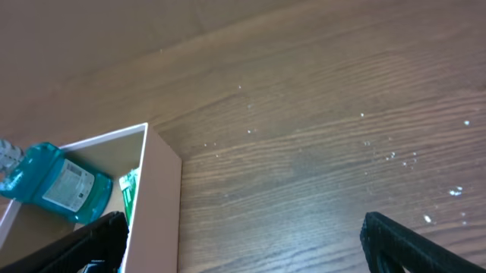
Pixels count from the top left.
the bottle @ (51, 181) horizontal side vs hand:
left
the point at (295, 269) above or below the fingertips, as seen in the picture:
below
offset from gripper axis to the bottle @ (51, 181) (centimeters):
left 24.6, down 11.4
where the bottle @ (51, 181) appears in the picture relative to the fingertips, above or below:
above
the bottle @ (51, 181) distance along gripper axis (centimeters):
18.8
